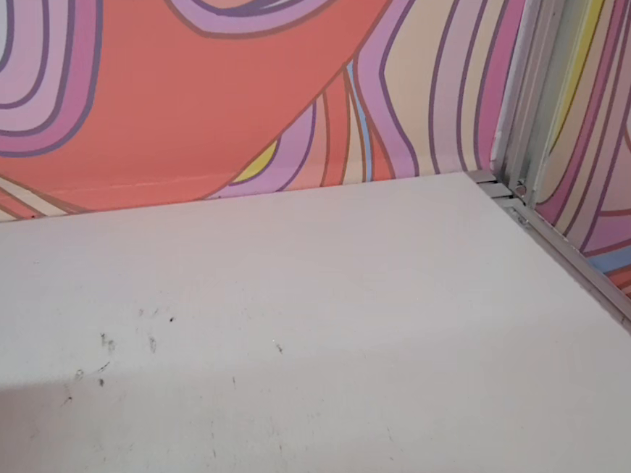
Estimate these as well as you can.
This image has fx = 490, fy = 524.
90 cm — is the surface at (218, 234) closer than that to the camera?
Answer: Yep
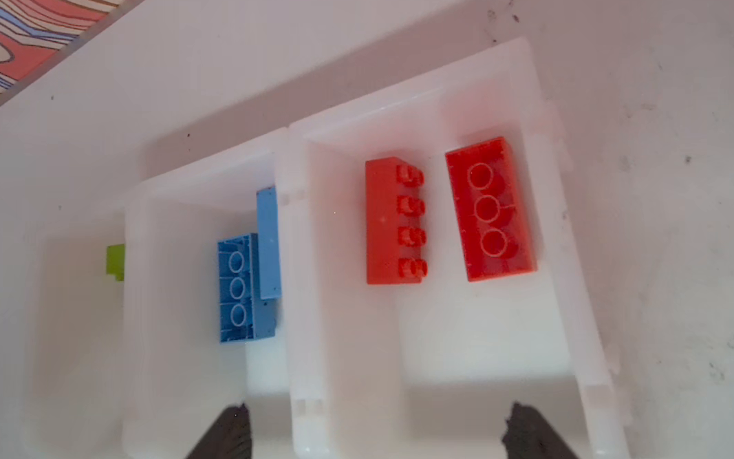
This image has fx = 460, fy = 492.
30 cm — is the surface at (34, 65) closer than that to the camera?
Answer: Nope
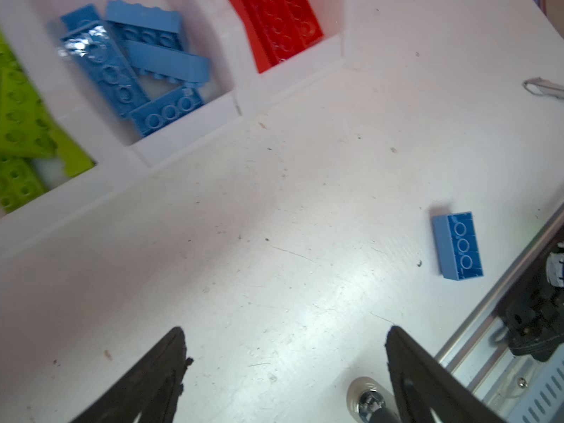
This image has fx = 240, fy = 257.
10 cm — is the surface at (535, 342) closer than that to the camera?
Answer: Nope
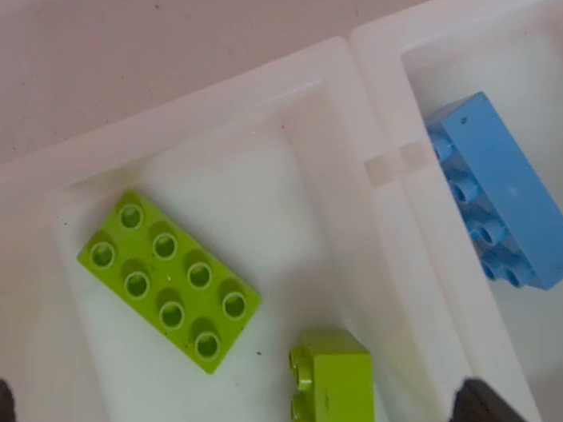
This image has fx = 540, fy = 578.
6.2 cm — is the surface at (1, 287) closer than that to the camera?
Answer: Nope
